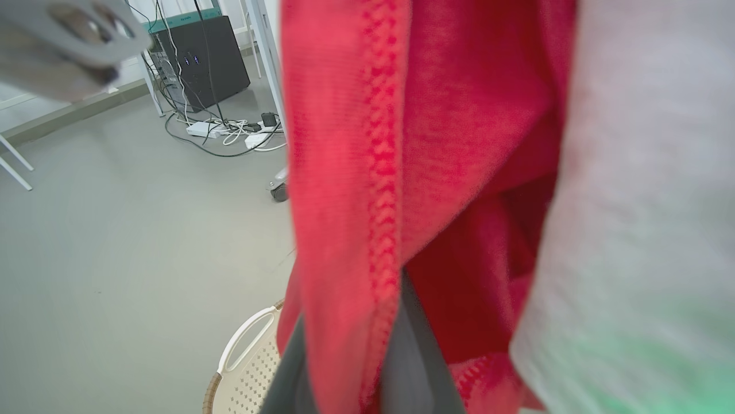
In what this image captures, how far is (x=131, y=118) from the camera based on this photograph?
176.3 centimetres

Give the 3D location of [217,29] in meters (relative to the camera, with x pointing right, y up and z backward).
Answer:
(-0.897, 1.064, -1.665)

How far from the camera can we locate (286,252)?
2.476 ft

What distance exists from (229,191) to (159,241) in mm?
271

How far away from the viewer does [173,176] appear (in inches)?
44.42

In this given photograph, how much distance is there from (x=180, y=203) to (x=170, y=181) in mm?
184

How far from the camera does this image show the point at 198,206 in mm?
958

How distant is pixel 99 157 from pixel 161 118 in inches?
16.88

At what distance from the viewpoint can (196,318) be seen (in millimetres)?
631

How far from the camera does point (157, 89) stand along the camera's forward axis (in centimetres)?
161.6

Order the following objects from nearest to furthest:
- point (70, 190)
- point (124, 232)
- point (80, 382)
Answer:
point (80, 382), point (124, 232), point (70, 190)

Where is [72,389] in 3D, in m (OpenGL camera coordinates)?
(-0.601, -0.381, -0.525)

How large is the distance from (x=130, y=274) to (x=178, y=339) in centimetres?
31.0

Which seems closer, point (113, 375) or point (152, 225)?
point (113, 375)

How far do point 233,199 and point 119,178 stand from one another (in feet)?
2.136

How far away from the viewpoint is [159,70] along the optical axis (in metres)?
1.480

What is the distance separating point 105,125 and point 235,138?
1169 mm

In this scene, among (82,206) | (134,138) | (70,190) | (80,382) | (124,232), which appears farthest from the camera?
(134,138)

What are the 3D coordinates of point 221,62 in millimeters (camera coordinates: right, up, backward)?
(-915, 906, -1758)

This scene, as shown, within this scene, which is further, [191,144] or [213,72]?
[213,72]

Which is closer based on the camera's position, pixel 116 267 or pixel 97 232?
pixel 116 267

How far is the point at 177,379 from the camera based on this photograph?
1.742 feet

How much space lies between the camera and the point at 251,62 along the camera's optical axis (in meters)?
2.309
